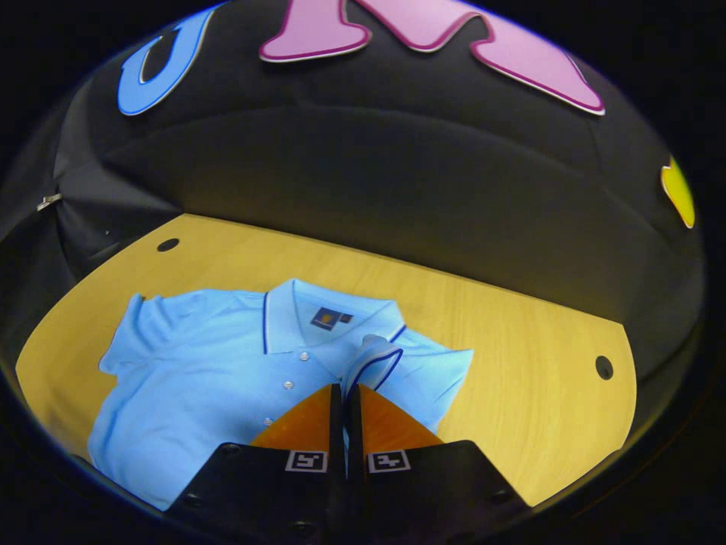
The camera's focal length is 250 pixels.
### Depth to the surface at (279, 106), please. Measure in m. Just the number.
0.211

### The surface at (426, 116): less than 0.3 metres from camera? Answer yes or no.
yes

### Does the camera see the surface at (414, 356) from a shorter distance than the surface at (263, 222)? Answer yes or no.
yes

### Depth to the surface at (195, 345), please. Measure in m. Just the number.
0.212

